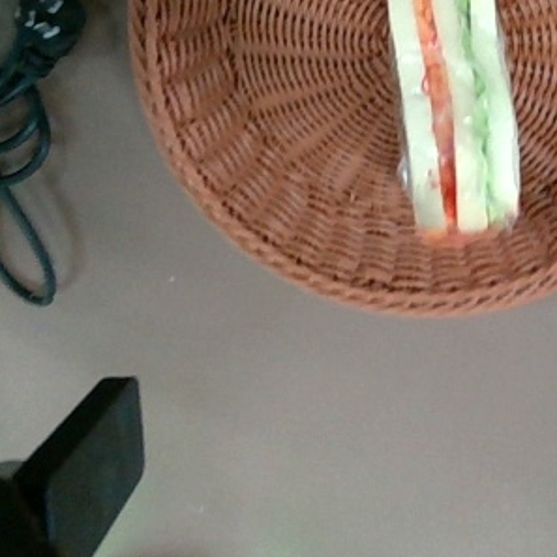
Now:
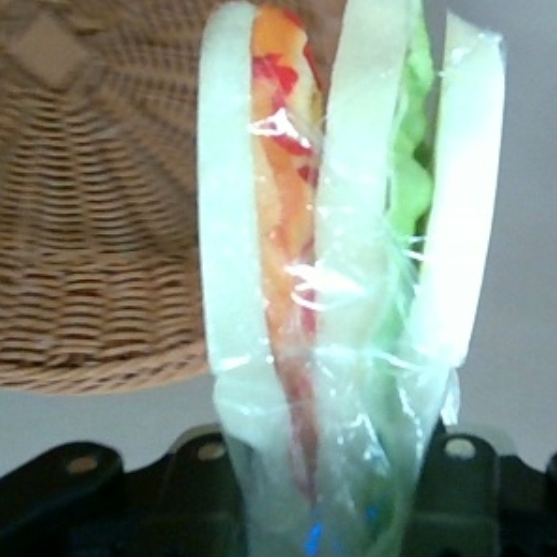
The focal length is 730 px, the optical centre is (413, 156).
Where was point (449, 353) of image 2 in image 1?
moved
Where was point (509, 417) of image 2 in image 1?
out of view
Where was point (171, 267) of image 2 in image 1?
hidden
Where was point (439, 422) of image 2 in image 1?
on the gripper
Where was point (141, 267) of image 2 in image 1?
hidden
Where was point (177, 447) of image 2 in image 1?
on the gripper
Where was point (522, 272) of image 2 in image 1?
out of view
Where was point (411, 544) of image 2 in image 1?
on the gripper
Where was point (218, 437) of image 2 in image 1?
on the gripper
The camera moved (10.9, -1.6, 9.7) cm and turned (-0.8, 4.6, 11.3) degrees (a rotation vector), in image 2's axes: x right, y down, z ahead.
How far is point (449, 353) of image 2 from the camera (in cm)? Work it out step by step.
Same point in image 1: it moved, so can't triangulate
Depth ≈ 11.4 cm
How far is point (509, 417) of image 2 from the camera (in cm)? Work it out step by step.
Same point in image 1: out of view, so can't triangulate
Depth ≈ 41.0 cm
